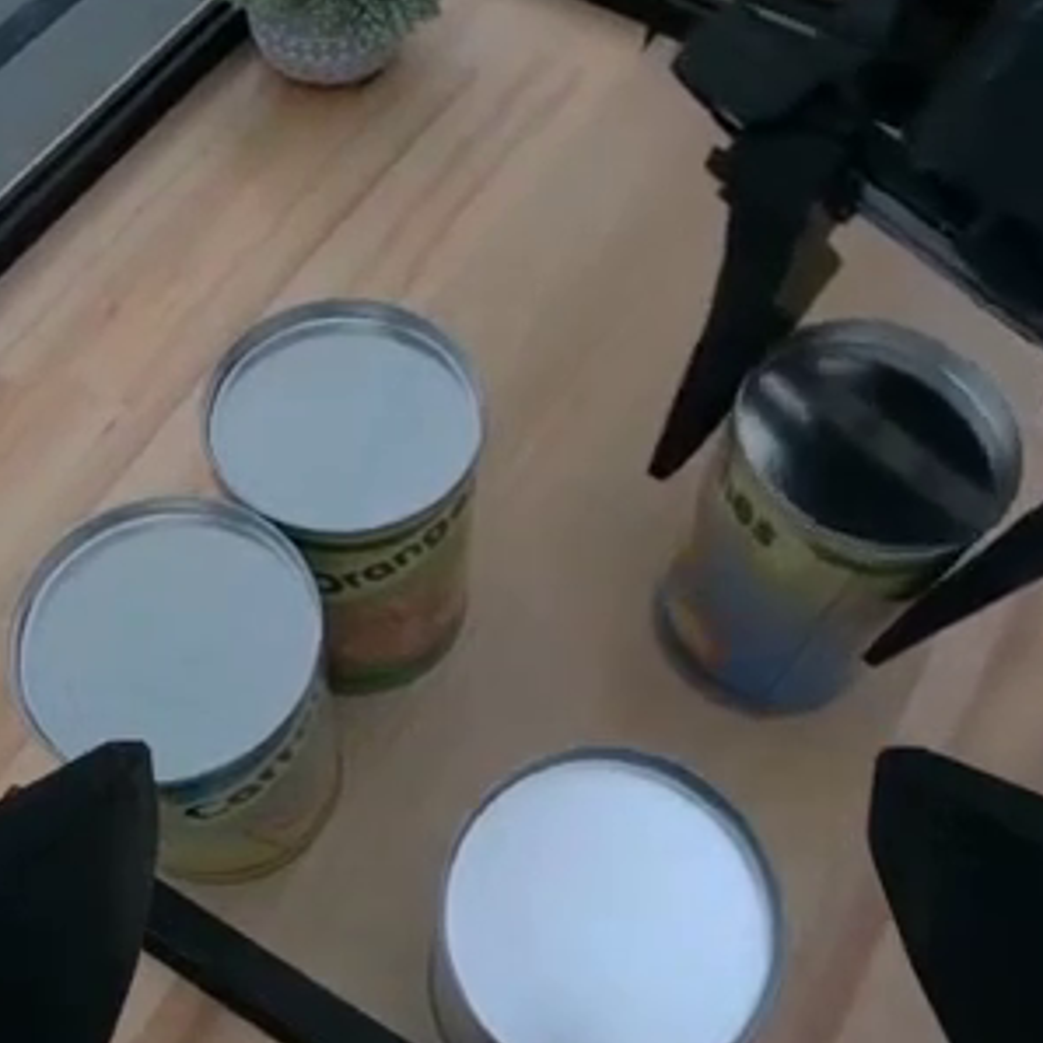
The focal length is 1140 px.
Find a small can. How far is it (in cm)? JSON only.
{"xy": [341, 400], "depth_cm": 27.5}
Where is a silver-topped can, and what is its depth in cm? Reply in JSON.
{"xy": [862, 477], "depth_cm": 26.3}
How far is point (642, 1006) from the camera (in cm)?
21.4
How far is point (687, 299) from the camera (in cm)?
40.9
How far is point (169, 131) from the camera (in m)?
0.643
